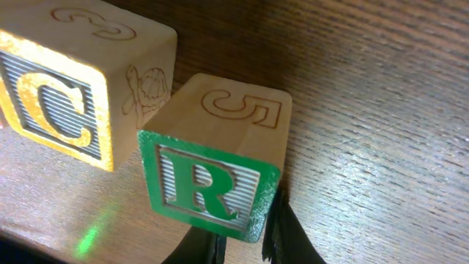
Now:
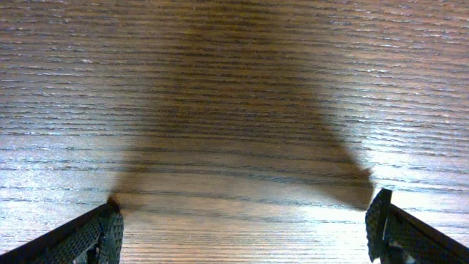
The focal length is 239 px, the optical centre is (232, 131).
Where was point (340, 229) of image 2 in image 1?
out of view
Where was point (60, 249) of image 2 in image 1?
on the gripper
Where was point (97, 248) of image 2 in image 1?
on the gripper
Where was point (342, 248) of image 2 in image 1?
out of view
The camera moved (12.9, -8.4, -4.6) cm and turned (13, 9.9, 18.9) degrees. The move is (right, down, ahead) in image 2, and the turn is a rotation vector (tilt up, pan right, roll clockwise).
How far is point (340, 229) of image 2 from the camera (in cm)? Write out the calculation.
Match in image 1: out of view, so can't triangulate
Depth by eye ≈ 10.7 cm
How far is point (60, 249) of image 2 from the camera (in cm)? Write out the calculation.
Match in image 1: it moves with the camera, so can't triangulate
Depth by eye ≈ 6.2 cm
